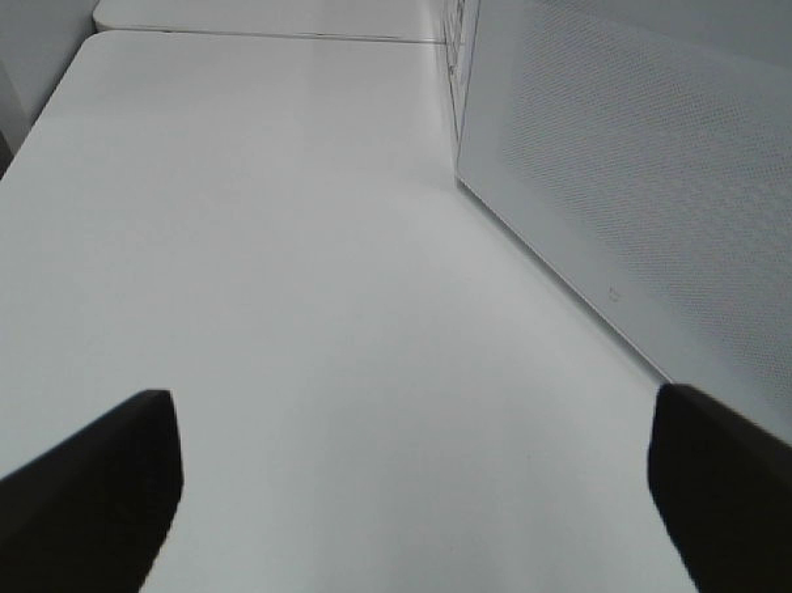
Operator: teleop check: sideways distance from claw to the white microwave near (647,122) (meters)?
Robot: Right by 0.130 m.
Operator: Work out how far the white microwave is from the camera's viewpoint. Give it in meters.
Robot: 0.356 m.
